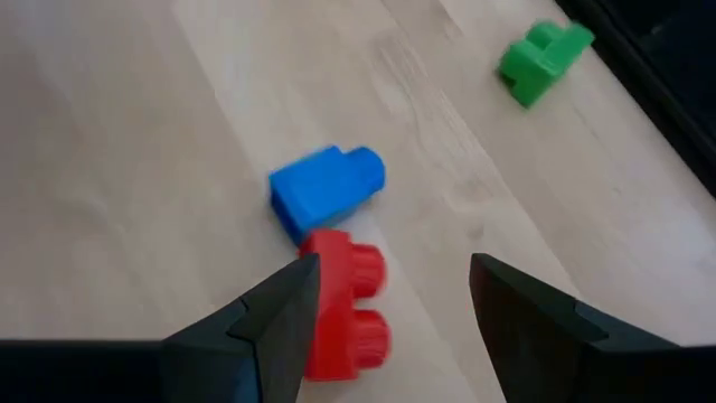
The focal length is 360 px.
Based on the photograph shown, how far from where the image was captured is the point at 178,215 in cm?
18.5

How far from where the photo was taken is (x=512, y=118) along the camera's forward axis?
0.857ft

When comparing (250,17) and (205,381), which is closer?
(205,381)

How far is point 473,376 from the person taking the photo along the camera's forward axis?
0.624 feet

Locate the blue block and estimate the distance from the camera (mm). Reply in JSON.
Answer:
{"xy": [323, 191], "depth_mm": 172}

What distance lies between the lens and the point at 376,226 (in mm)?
207

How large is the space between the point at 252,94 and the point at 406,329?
0.163 metres

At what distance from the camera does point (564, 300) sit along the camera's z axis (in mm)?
73

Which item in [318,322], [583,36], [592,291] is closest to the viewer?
[318,322]

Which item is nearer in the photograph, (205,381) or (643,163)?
(205,381)

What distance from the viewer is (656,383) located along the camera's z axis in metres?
0.046

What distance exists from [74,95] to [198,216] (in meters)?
0.097

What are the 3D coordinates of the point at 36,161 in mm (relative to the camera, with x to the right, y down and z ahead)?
(-162, -21, 178)

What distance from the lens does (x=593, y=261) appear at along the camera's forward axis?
0.233m

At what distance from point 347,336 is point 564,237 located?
164mm

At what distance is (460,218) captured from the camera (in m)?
0.222

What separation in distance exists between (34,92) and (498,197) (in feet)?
0.890

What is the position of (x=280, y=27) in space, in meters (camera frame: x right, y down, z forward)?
(-0.055, -0.118, 0.242)
